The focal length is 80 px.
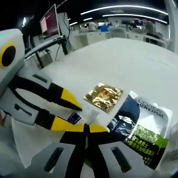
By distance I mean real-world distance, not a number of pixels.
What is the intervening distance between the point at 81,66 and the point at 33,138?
0.28 m

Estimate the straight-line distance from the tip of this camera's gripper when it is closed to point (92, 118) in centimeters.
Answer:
0.7

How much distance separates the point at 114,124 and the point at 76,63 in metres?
0.29

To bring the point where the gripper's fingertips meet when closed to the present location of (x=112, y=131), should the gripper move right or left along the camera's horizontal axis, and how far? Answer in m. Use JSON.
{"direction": "right", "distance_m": 0.029}

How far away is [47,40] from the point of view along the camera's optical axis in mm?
439

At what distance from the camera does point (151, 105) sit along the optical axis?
0.12m

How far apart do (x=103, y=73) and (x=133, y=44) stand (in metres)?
0.50

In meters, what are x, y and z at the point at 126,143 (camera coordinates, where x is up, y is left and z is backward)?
(-0.080, -0.055, -0.085)

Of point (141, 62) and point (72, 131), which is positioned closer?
point (72, 131)

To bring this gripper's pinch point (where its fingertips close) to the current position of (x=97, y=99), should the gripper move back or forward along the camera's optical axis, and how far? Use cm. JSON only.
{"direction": "forward", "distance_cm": 3.5}

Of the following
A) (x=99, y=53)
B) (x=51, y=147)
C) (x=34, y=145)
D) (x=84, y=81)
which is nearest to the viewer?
(x=51, y=147)

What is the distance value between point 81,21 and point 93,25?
3.428 feet

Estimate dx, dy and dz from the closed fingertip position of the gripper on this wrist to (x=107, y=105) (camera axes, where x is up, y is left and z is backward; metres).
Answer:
(0.024, -0.027, -0.019)

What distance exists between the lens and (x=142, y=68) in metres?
0.22

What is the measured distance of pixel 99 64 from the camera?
0.911 feet

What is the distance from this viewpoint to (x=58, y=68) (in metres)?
0.33

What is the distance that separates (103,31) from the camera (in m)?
2.04

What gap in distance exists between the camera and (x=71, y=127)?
9.1 cm

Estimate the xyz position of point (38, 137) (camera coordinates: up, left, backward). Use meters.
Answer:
(-0.098, 0.101, -0.111)

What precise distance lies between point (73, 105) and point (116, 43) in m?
0.61

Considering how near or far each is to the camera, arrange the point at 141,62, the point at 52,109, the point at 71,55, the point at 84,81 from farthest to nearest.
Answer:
the point at 71,55 → the point at 141,62 → the point at 84,81 → the point at 52,109

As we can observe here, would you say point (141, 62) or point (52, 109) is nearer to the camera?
point (52, 109)

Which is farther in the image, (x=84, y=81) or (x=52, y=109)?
(x=84, y=81)

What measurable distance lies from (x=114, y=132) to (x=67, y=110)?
101mm

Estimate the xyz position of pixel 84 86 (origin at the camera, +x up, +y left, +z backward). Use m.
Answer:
(0.006, 0.011, -0.201)

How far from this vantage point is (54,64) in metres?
0.39

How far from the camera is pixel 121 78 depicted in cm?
19.9
